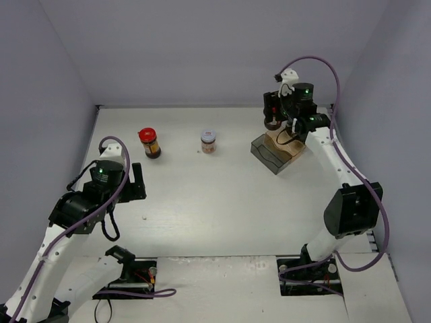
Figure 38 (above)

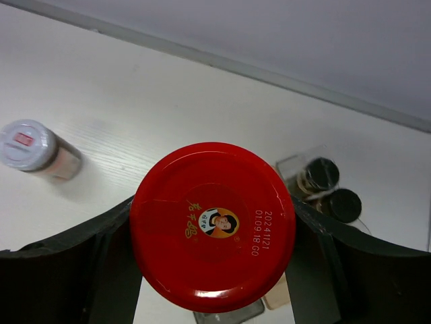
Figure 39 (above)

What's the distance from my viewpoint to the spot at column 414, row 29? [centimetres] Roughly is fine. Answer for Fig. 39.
~32 cm

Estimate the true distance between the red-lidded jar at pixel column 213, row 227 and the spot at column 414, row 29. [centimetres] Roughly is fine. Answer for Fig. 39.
~38 cm

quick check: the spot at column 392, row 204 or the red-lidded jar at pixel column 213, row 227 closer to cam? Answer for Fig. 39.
The red-lidded jar at pixel column 213, row 227

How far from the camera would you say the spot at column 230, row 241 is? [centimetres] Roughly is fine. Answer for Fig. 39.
~10 cm

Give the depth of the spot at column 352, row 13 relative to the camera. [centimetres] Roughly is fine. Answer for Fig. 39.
~33 cm

